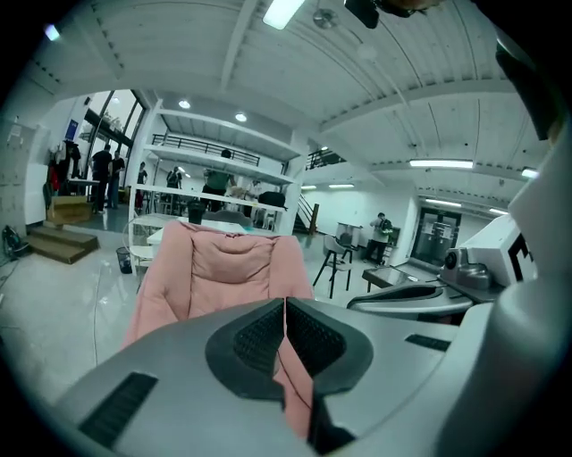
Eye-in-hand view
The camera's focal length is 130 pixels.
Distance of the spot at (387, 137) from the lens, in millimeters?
1940 mm

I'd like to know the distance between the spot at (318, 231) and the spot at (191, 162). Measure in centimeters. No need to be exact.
483 cm

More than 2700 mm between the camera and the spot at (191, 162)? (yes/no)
no

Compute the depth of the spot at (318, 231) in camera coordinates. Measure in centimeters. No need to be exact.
543 cm

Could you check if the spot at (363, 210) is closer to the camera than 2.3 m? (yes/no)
no

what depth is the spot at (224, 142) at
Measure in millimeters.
1712 mm

